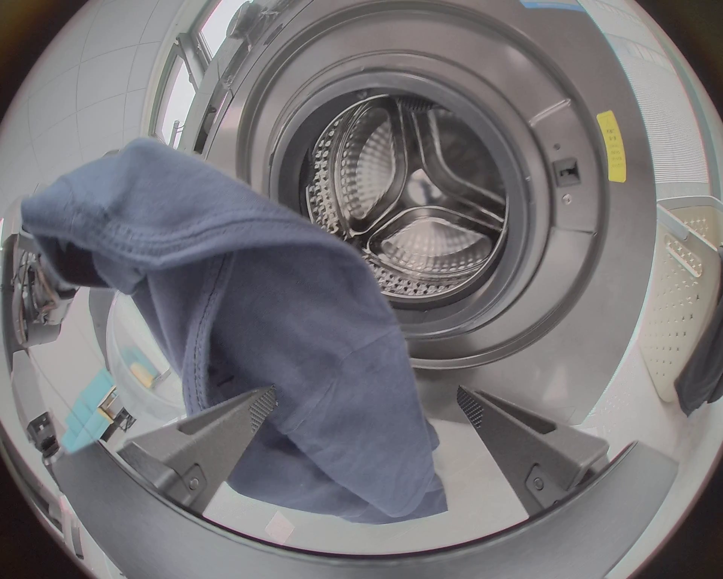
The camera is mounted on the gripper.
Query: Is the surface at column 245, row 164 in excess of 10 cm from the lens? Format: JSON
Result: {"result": true}
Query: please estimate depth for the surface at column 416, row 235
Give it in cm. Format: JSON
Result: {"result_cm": 48.6}
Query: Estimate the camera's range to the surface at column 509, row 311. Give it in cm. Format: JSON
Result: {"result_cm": 18.2}
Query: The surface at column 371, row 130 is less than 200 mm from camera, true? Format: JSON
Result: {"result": false}
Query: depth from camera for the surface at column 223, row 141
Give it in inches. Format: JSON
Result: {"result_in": 8.4}
